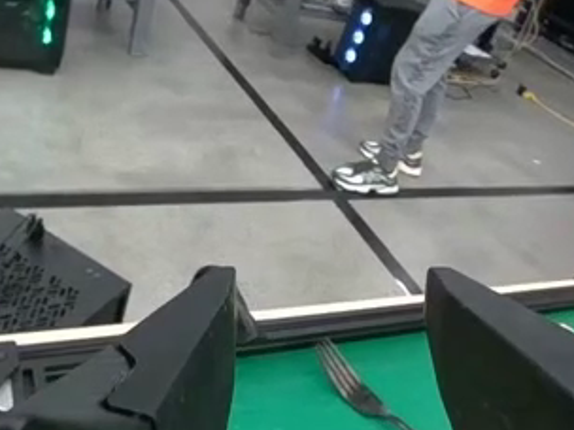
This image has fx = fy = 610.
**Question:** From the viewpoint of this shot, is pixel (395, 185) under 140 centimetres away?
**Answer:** No

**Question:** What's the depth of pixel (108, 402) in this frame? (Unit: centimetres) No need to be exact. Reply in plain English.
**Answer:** The estimated depth of pixel (108, 402) from the camera is 6 centimetres.

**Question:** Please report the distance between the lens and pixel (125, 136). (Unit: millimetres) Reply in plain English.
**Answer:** The z-distance from the camera to pixel (125, 136) is 2302 millimetres.

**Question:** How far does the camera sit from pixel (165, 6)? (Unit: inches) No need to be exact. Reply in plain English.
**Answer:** From the lens, pixel (165, 6) is about 141 inches away.

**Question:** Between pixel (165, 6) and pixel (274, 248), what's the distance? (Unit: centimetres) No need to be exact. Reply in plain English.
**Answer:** The direct distance between pixel (165, 6) and pixel (274, 248) works out to 219 centimetres.

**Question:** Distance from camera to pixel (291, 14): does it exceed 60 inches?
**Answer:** Yes

